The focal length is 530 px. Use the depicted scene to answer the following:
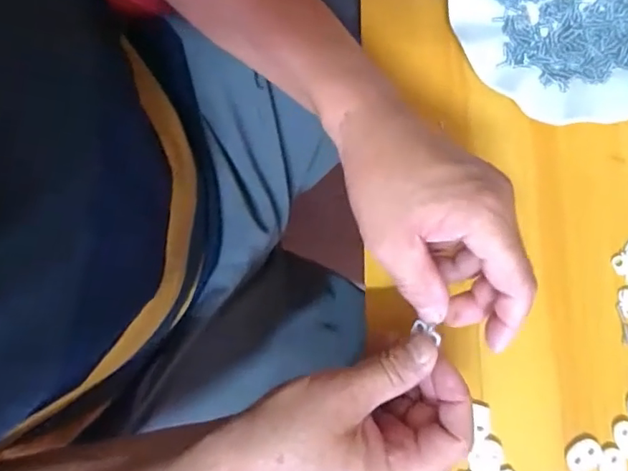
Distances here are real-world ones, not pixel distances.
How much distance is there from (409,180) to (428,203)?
15 mm

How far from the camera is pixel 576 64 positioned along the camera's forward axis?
34.6cm

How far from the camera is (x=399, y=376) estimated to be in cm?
29.6

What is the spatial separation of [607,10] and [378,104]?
0.22 m

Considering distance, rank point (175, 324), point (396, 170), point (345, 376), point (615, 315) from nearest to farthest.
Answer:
point (396, 170) < point (345, 376) < point (615, 315) < point (175, 324)

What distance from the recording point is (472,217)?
25.1 cm

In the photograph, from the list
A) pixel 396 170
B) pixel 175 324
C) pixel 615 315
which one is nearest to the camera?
pixel 396 170

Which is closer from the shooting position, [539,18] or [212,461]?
[212,461]

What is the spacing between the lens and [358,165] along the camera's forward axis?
0.27 metres

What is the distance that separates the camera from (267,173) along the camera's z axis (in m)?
0.49

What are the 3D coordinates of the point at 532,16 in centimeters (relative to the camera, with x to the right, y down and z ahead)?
(16.1, -16.1, 35.6)

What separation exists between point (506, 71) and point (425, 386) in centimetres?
21.7

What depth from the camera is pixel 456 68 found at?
369 mm

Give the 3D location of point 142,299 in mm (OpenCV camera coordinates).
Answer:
(-108, 39, 372)

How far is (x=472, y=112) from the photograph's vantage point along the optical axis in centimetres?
36.9

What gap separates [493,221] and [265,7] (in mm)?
184

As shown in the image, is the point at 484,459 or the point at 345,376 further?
the point at 484,459

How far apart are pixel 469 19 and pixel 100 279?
0.959 ft

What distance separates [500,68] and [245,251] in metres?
0.26

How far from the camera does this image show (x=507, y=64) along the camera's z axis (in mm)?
350

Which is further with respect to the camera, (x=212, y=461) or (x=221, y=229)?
(x=221, y=229)

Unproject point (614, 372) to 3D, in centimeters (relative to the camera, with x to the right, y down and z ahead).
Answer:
(19.5, 8.9, 33.2)

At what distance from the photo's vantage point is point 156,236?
0.37 metres
